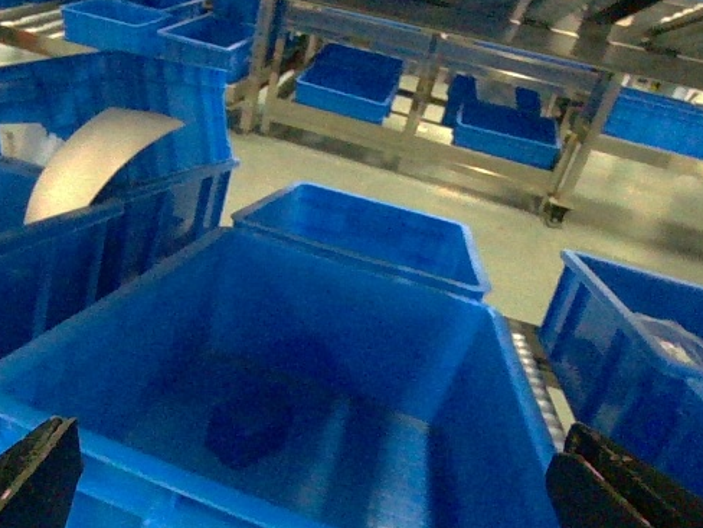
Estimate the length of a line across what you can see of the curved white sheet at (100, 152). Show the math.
Real span ≈ 19.1 cm
Edges: (25, 218), (149, 111)
Span in the image = sqrt((149 - 25)^2 + (218 - 111)^2) = 164 px
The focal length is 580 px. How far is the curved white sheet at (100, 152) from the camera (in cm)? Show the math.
Distance = focal length * real span / span in the image = 580 * 19.1 / 164 = 67.5 cm
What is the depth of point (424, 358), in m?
0.646
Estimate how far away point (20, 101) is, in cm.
71.7
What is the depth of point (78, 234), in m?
0.591
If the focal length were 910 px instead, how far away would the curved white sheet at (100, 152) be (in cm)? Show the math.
Distance = focal length * real span / span in the image = 910 * 19.1 / 164 = 106.0 cm
